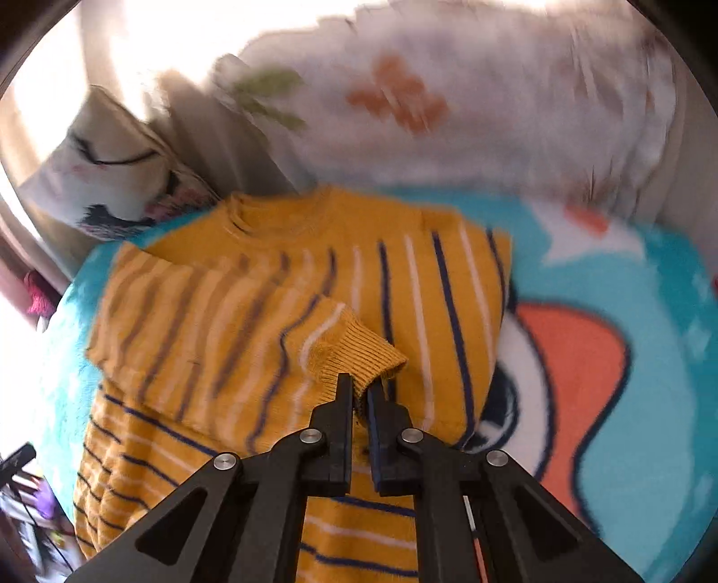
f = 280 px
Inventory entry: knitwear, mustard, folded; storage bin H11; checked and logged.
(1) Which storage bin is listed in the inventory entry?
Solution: Bin H11
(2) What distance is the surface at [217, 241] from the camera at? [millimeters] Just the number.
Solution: 275
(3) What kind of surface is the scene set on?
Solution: It is a soft surface covered with a bright turquoise cartoon-print fabric.
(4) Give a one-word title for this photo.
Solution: Laundry
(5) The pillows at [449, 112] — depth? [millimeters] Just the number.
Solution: 178
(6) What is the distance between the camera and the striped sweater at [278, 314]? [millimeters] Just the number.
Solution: 185
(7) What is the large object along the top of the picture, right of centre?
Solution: A pale pillow with a floral print
